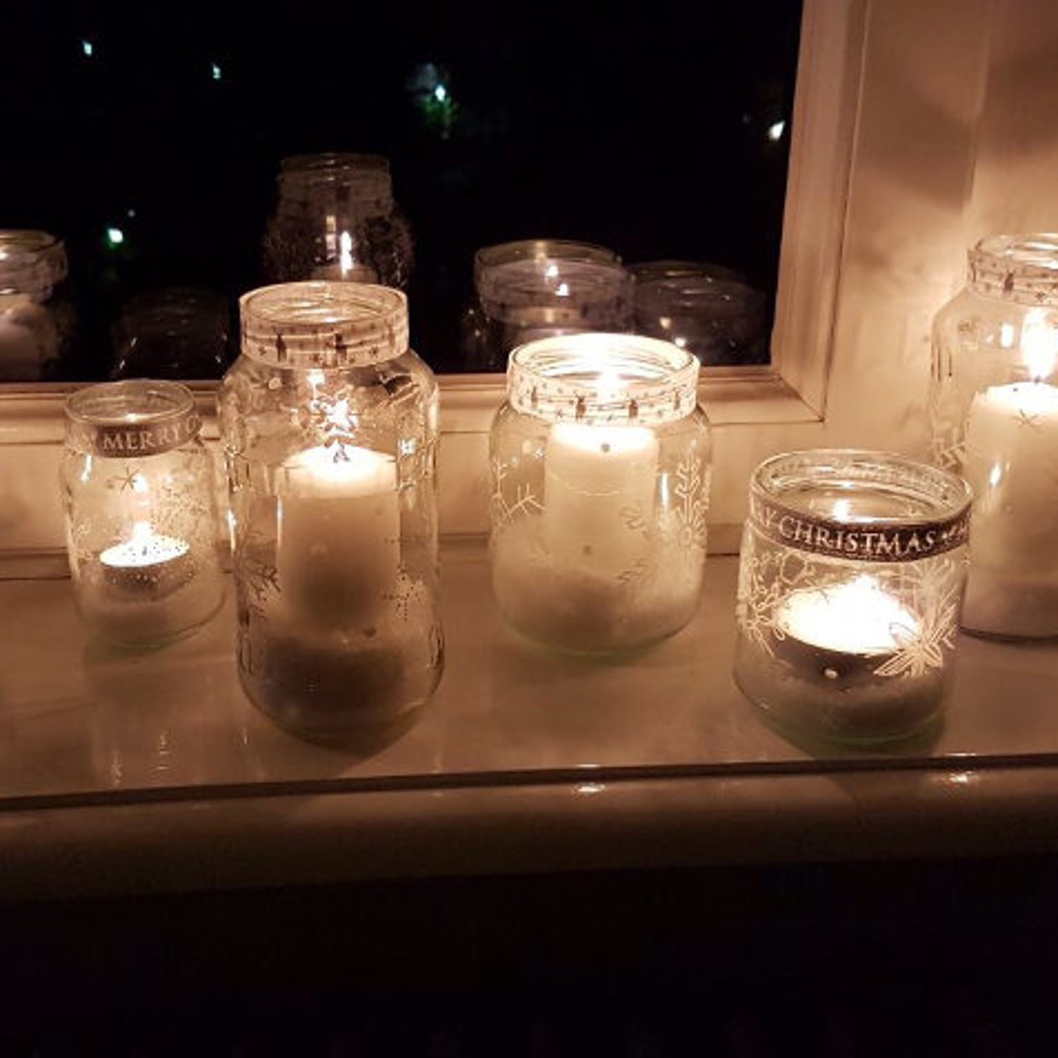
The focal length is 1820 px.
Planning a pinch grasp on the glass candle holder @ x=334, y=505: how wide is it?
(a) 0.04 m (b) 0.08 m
b

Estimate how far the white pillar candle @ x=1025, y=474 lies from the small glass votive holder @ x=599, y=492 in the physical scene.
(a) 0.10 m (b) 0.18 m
b

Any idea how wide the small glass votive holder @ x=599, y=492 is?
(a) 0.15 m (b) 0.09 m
b

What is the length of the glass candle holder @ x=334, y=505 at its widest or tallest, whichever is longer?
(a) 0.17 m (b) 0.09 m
a

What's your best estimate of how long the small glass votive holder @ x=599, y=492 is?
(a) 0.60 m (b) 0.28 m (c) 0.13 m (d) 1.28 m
c

